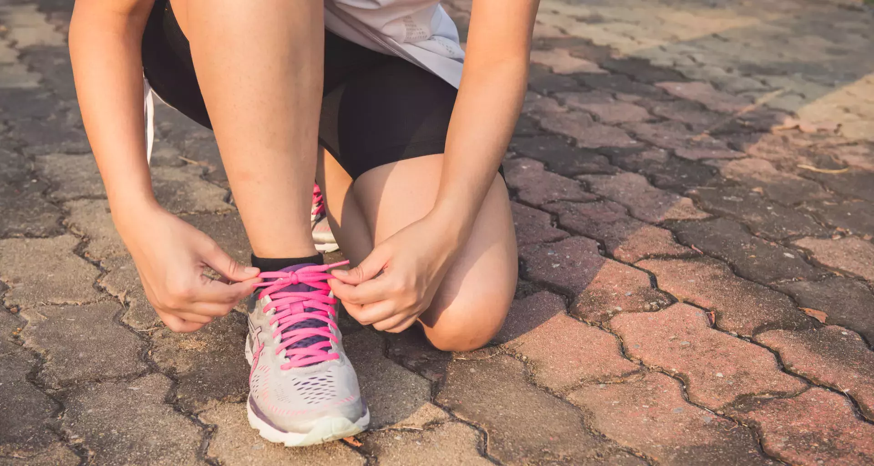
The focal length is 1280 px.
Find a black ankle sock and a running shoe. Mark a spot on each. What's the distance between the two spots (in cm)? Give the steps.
Black ankle sock: at (284, 262), depth ≈ 115.6 cm
Running shoe: at (300, 361), depth ≈ 111.8 cm
Offset across the image ≈ 8.8 cm
Depth offset = 115.6 − 111.8 = 3.8 cm
Total distance = √(offset across the image² + depth offset²) = √(8.8² + 3.8²) = 9.6 cm
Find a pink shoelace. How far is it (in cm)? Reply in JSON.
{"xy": [300, 312], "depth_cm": 114.5}
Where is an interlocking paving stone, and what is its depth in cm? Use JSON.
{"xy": [702, 356], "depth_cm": 126.4}
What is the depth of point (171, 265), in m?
1.10
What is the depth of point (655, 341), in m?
1.29
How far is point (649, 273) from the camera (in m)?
1.43
